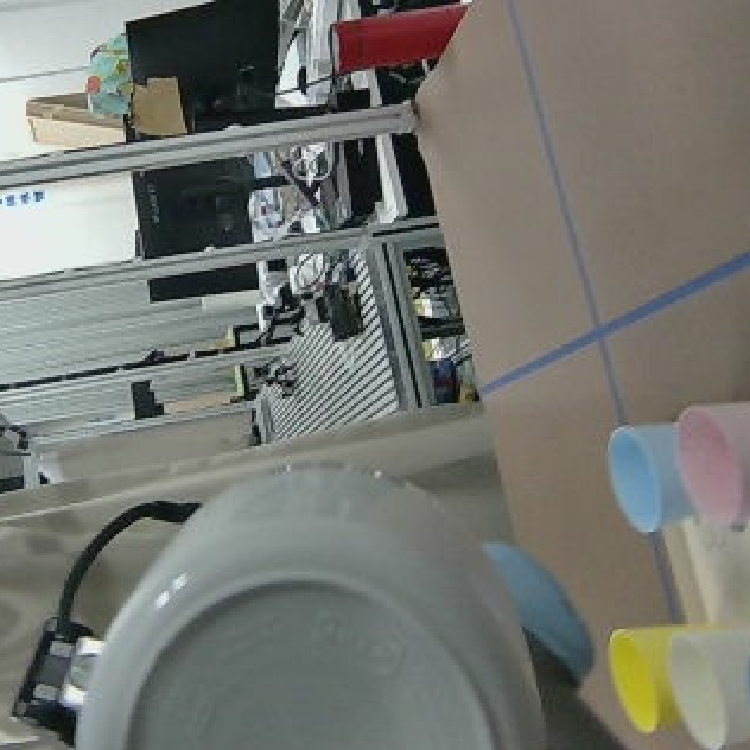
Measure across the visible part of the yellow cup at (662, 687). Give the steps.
Physical size ≈ 7.2 cm
Endpoints: (658, 628), (665, 726)
Size in pixels = sqrt((665 - 658)^2 + (726 - 628)^2) = 98 px
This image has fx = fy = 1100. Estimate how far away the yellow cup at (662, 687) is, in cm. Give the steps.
Depth = focal length * physical size / size in pixels = 1100 * 7.2 / 98 = 80.8 cm
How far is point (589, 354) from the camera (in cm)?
106.7
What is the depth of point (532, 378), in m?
1.22
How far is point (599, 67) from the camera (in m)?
0.95
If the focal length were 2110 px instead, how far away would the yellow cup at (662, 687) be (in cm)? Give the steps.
Depth = focal length * physical size / size in pixels = 2110 * 7.2 / 98 = 155.0 cm
